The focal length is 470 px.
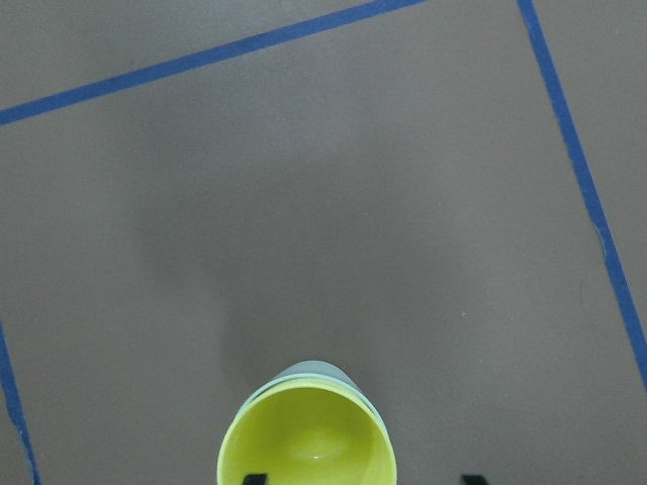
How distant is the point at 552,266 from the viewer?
1.013ft

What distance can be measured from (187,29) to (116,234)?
148 millimetres

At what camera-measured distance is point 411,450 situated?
302mm

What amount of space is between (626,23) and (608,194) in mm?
119

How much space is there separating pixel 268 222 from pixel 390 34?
15.3cm

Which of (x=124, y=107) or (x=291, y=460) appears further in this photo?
(x=124, y=107)

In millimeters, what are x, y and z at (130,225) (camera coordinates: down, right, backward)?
(-10, -129, -312)

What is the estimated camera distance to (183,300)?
12.17 inches

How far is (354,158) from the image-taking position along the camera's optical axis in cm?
31.4

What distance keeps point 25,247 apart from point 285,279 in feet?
0.58

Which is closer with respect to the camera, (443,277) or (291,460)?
(291,460)

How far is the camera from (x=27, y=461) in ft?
1.00

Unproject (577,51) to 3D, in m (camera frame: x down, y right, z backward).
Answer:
(-0.129, 0.173, -0.317)

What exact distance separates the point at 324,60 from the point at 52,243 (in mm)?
221

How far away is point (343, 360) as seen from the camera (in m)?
0.31

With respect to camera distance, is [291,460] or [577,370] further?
[577,370]

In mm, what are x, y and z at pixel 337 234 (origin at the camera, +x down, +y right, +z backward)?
(-4, 9, -311)

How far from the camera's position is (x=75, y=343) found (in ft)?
1.01

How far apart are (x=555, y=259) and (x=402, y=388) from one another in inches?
5.22

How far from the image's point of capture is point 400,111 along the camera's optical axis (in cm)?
31.5

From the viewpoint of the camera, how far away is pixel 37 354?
30.8 centimetres
